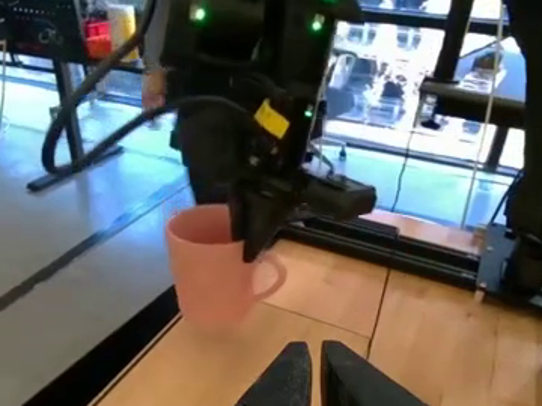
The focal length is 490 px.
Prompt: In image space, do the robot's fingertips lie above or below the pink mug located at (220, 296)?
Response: below

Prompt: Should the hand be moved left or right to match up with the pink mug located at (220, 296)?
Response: left

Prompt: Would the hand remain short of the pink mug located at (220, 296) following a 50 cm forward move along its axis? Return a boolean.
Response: false

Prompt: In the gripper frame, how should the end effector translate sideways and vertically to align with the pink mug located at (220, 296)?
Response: 5.6 cm left and 12.7 cm down

